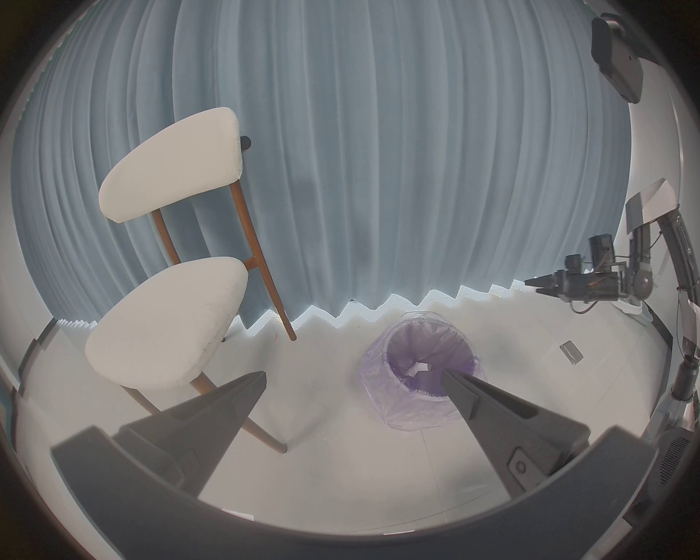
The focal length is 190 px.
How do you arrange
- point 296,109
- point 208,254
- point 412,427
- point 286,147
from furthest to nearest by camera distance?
1. point 208,254
2. point 286,147
3. point 296,109
4. point 412,427

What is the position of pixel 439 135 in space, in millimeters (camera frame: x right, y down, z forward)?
(277, -446, 460)

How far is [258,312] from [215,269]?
47.6cm

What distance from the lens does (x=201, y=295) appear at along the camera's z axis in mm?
285

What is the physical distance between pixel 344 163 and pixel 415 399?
68.0 centimetres

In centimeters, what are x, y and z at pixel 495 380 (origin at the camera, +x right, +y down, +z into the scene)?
(52.4, 35.8, 52.4)

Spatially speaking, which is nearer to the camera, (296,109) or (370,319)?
(296,109)

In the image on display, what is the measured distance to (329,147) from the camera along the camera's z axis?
49.8 centimetres

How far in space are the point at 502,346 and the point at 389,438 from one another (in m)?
0.58

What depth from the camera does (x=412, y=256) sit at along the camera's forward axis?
0.75 metres

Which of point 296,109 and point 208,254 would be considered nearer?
point 296,109

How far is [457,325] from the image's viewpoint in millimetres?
757

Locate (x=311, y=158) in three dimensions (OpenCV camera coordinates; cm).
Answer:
(-10.6, -34.3, 47.0)

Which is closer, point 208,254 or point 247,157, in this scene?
point 247,157

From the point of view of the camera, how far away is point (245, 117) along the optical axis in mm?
380

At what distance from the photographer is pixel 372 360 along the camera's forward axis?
42.3cm

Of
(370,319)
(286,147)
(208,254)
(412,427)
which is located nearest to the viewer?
(412,427)

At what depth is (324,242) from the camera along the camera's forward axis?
620 millimetres

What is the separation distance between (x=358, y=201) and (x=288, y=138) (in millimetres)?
307

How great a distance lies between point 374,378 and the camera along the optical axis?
39.4 cm

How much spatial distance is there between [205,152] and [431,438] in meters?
0.90

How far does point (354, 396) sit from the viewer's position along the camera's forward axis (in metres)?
0.55

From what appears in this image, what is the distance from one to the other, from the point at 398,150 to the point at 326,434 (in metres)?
0.91
